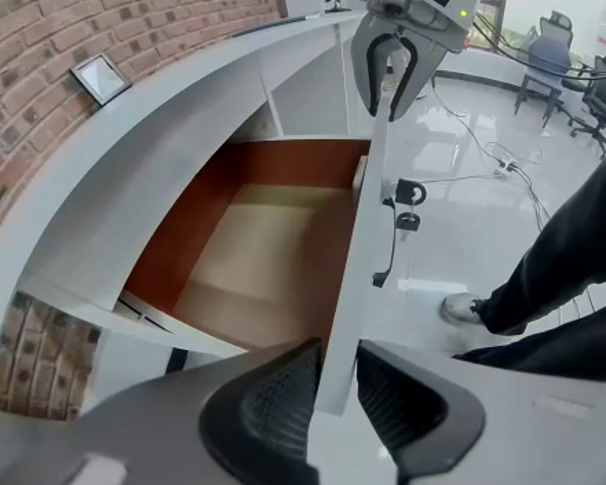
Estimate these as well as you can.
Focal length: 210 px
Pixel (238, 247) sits 31.1 centimeters from the camera.
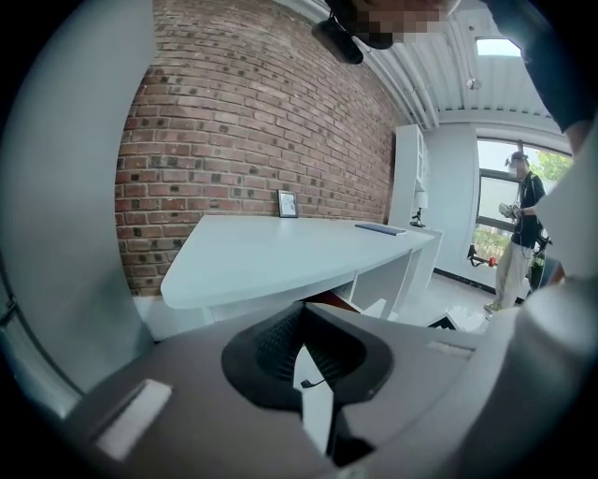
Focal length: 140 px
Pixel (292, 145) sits 69.9 centimeters from the camera.
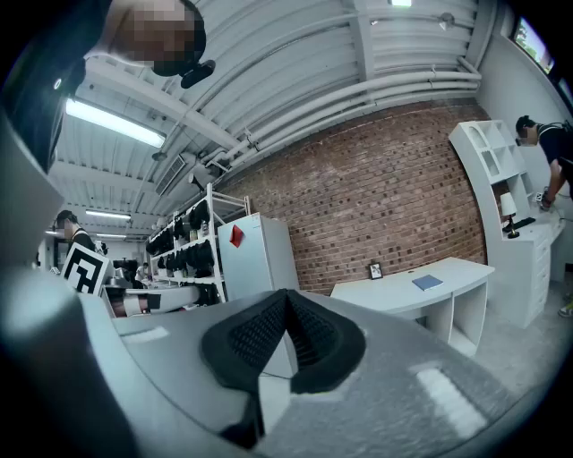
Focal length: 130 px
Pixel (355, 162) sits 125.3 centimeters from the camera.
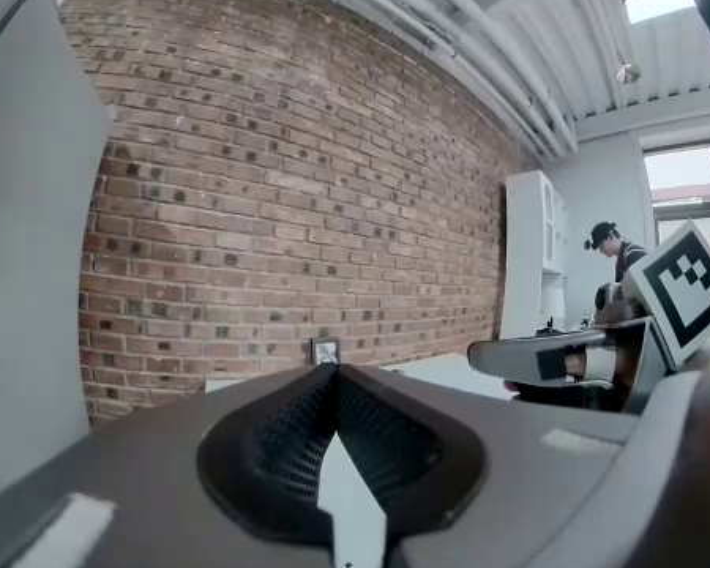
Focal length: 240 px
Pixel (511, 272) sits 142.9 centimeters from the camera.
